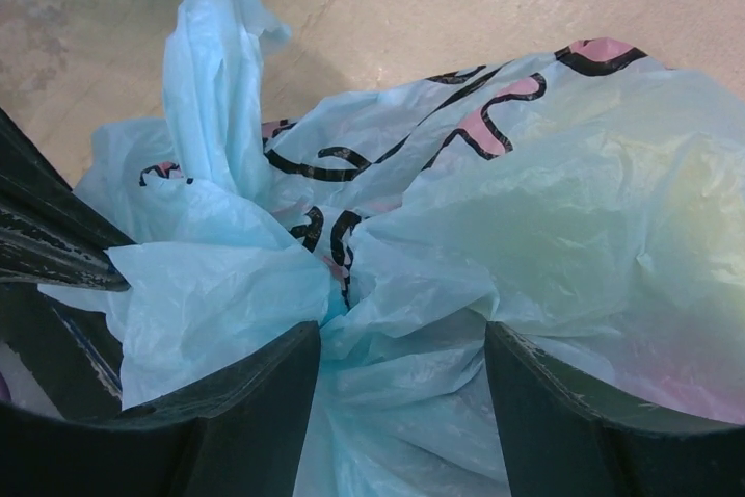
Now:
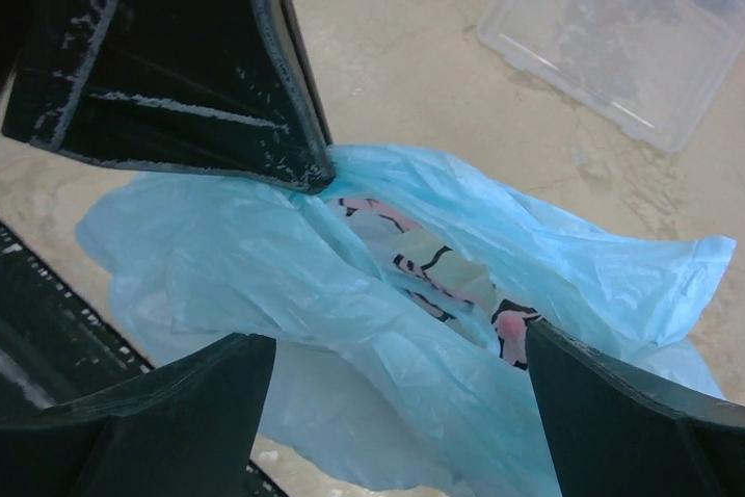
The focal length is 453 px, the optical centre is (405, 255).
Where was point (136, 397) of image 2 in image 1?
on the gripper
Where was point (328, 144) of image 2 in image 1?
moved
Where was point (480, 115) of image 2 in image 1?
out of view
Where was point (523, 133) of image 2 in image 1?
out of view
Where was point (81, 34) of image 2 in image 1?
moved
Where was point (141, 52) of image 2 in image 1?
moved
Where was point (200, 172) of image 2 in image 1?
moved
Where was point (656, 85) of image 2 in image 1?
out of view
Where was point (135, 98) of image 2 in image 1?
moved
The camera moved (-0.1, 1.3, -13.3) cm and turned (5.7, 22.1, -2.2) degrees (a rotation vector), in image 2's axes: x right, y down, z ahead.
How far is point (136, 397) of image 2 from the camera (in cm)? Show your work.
Match in image 1: it moves with the camera, so can't triangulate
Depth by eye ≈ 8.0 cm
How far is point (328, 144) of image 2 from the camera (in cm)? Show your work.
Match in image 1: it moved, so can't triangulate
Depth by eye ≈ 14.9 cm
